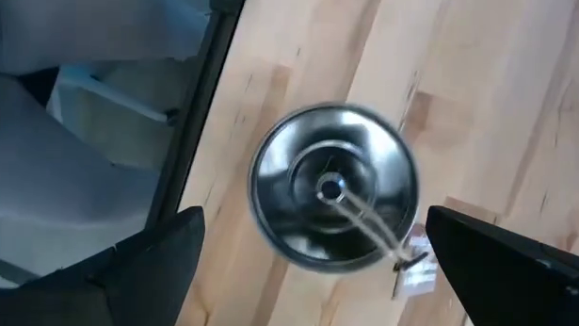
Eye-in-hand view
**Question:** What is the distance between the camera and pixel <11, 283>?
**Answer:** It's about 126.9 cm away.

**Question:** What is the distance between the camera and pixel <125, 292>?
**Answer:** It's about 6.3 cm away.

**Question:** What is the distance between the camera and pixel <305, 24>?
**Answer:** It's about 22.2 cm away.

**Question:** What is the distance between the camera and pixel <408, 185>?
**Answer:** It's about 13.1 cm away.

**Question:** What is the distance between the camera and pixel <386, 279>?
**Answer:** It's about 21.8 cm away.

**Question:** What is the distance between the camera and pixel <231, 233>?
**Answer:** It's about 23.3 cm away.

